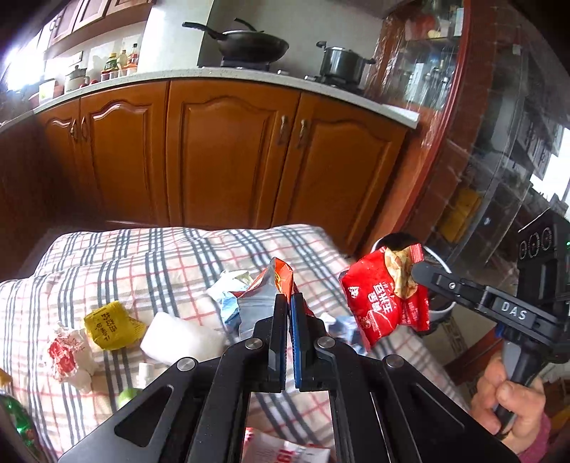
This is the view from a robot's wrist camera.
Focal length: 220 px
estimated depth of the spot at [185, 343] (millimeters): 201
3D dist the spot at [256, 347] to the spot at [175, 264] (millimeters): 282
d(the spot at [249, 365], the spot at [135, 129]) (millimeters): 956
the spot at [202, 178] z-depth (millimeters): 832
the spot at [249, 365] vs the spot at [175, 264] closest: spot at [249, 365]
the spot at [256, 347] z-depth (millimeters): 73
